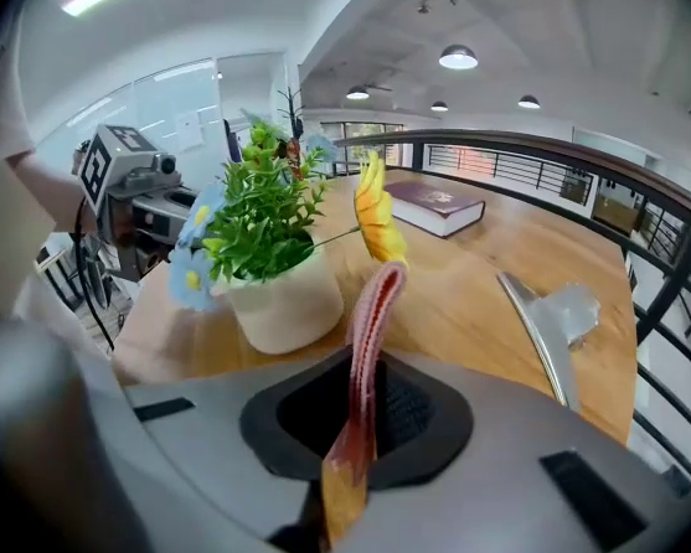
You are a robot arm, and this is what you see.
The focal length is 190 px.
### what depth is the spot at (402,324) at
Report lengths in centimetres.
Around 18.3 centimetres.

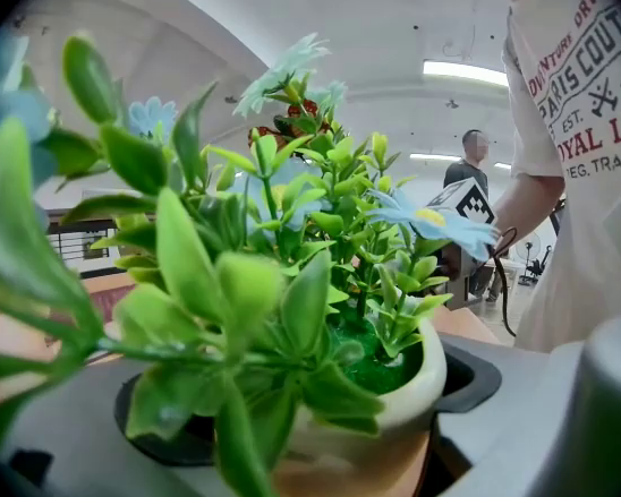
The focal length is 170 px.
### what depth is the spot at (452,120) at
Report lengths in centimetres.
Around 236.6 centimetres.

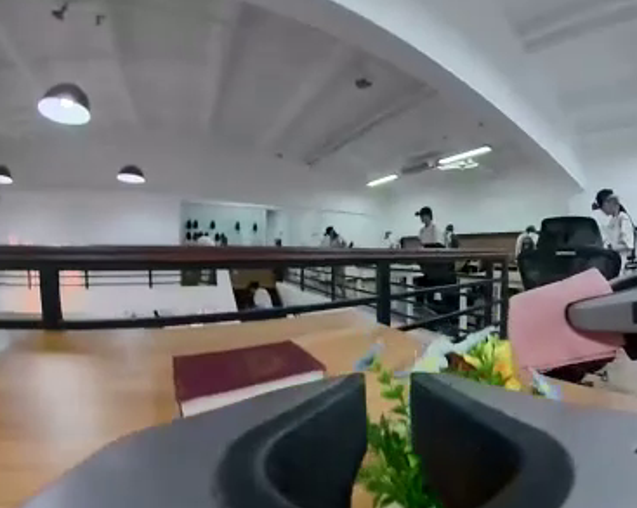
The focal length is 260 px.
### what depth is the spot at (346,349) at
Report lengths in centimetres.
Around 58.5 centimetres.

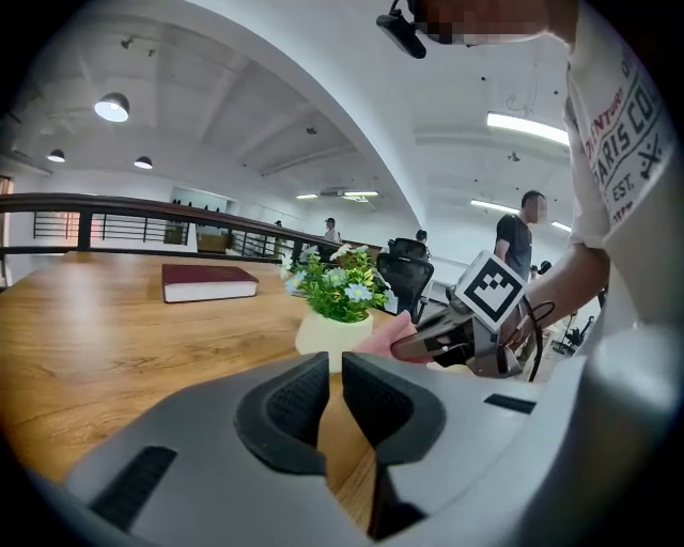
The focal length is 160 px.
### what depth is the spot at (479,260) at
Report lengths in centimetres.
Around 15.1 centimetres.

